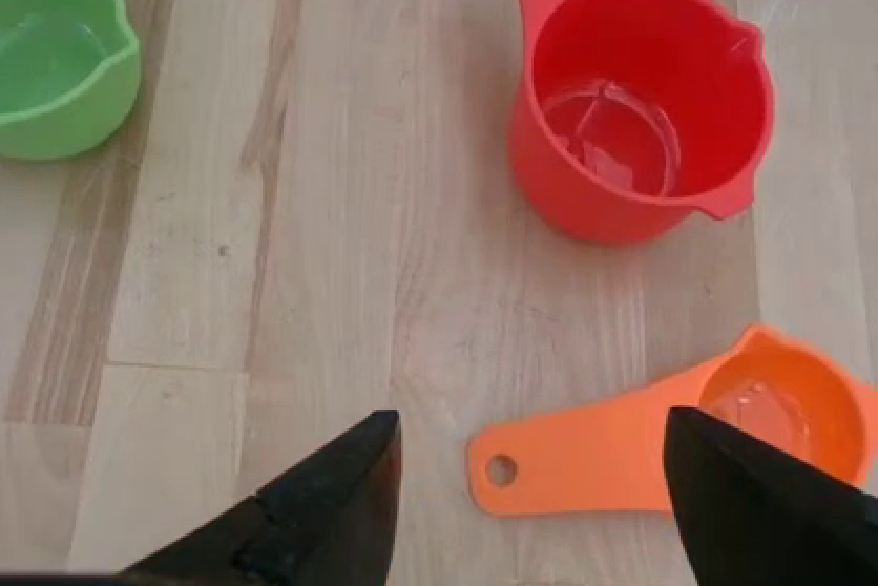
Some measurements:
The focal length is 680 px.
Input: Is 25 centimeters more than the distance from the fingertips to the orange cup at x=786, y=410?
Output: Yes
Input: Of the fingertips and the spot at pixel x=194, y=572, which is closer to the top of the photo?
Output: The fingertips are nearer the top of the photo than the spot at pixel x=194, y=572.
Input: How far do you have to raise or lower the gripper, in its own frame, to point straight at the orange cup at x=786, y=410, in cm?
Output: The gripper's vertical error to the orange cup at x=786, y=410, expressed in its own frame, is 5.9 centimeters down.
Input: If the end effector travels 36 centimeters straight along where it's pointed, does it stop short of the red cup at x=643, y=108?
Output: No
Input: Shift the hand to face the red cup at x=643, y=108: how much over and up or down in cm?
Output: Move the gripper 5.9 centimeters to the right and 3.9 centimeters up.
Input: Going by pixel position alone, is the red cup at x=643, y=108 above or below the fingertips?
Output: The red cup at x=643, y=108 appears above the fingertips in the image.
